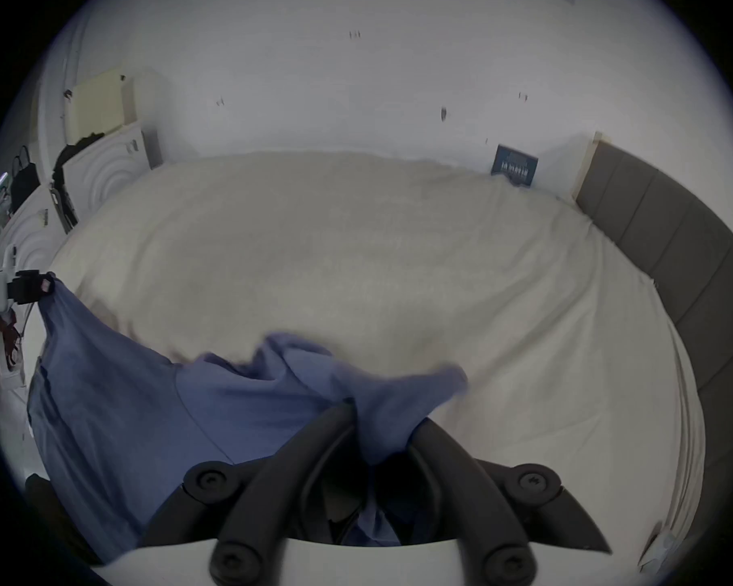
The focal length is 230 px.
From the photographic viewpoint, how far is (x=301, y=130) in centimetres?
76.4

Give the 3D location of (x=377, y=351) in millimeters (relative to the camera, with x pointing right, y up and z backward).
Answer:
(9, -51, -196)

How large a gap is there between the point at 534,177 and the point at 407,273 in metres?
0.86

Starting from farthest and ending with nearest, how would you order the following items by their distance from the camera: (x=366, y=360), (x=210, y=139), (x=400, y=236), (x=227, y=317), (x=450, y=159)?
(x=210, y=139) → (x=450, y=159) → (x=400, y=236) → (x=227, y=317) → (x=366, y=360)

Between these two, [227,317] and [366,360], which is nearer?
[366,360]

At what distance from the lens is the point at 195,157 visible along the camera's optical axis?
0.89m

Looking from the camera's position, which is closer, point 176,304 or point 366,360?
point 366,360

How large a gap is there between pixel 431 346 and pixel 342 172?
1.574 ft

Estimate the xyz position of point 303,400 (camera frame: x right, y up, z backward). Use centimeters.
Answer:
(-4.7, -8.0, -15.5)

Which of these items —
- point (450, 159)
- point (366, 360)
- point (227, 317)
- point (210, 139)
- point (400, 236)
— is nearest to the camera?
point (366, 360)

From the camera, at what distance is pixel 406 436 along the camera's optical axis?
71 mm

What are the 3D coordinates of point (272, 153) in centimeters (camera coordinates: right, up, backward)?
(-33.8, 49.1, -67.4)

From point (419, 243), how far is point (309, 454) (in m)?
0.29

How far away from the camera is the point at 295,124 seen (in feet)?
2.44

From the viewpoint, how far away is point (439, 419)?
0.16m

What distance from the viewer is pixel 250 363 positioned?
181mm

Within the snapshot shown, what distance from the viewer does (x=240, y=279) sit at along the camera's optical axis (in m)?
0.25

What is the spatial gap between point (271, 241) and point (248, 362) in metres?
0.18

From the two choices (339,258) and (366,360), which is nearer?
(366,360)

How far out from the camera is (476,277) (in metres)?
0.26

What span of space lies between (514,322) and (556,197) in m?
0.78

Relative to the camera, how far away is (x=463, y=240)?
317mm
